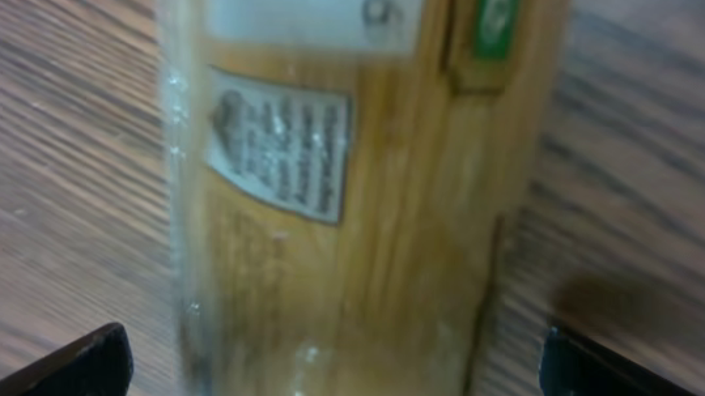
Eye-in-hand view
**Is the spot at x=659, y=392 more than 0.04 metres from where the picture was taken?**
Yes.

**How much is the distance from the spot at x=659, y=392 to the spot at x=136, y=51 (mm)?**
Around 126 millimetres.

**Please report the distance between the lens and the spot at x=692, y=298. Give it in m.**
Around 0.095 metres.

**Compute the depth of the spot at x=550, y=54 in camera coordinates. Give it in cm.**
Around 8.5 centimetres.

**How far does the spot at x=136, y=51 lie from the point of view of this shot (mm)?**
Around 104 millimetres.

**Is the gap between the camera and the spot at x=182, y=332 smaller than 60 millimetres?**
No.

